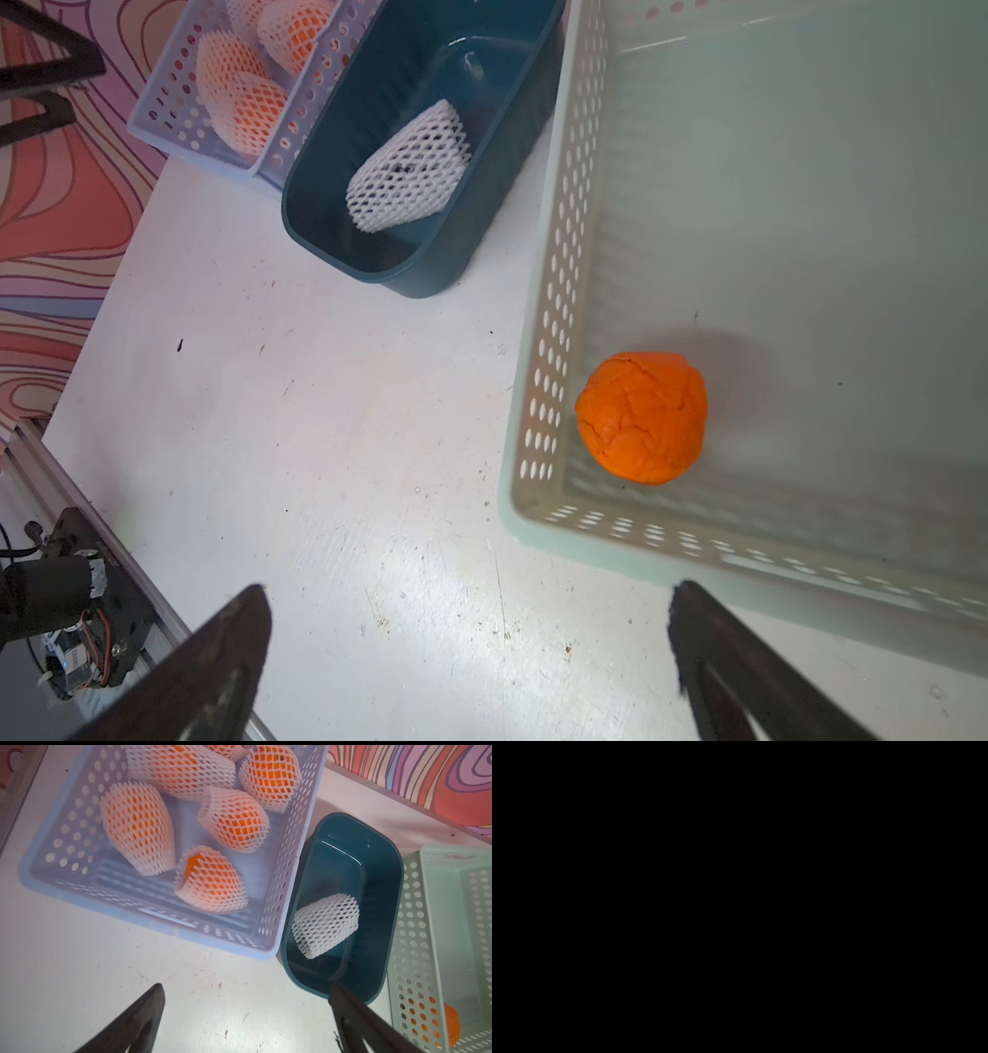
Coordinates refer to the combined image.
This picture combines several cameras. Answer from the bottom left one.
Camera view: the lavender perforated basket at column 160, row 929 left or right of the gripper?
Left
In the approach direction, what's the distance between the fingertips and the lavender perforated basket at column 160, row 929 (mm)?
75 mm
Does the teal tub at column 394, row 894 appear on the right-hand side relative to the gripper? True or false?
True
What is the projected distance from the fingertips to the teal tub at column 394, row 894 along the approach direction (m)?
0.178 m
